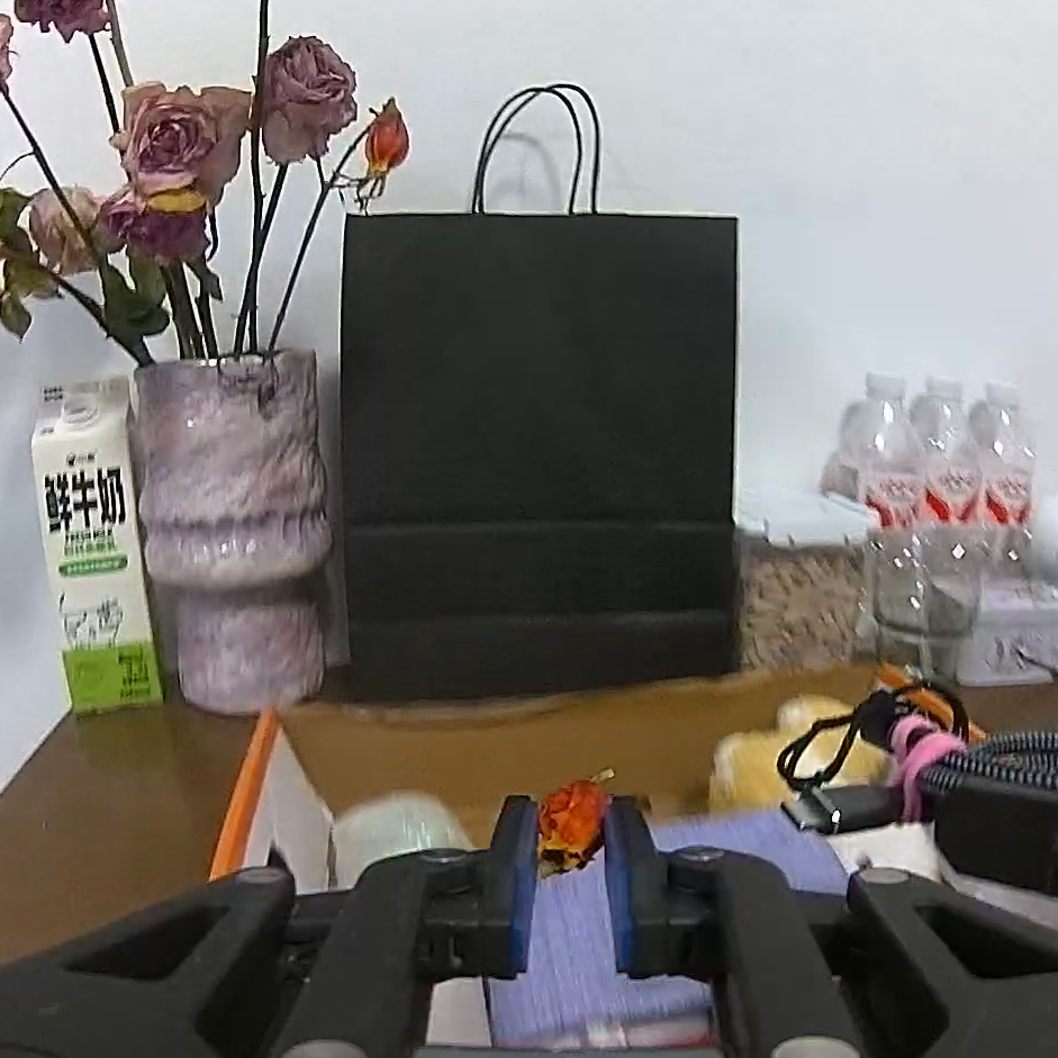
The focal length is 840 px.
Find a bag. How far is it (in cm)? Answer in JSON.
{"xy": [539, 378], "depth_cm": 51.5}
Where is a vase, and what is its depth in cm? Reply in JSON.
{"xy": [227, 434], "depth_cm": 48.1}
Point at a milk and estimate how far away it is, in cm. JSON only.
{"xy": [89, 531], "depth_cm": 51.1}
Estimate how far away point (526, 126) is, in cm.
56.0
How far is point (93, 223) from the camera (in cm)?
44.0
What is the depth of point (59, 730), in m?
0.515
